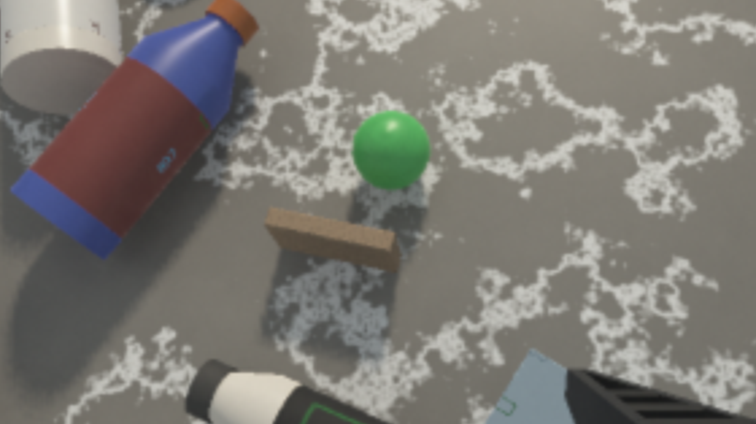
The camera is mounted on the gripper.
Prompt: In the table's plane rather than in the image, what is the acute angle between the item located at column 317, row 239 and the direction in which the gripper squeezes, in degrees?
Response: About 16°.

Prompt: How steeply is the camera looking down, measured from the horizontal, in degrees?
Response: About 67°.

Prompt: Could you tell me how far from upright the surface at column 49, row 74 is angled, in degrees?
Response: About 0°.

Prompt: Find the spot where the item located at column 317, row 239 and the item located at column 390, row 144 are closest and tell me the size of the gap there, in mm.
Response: About 29 millimeters.

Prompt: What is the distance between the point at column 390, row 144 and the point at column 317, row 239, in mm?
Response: About 62 millimeters.

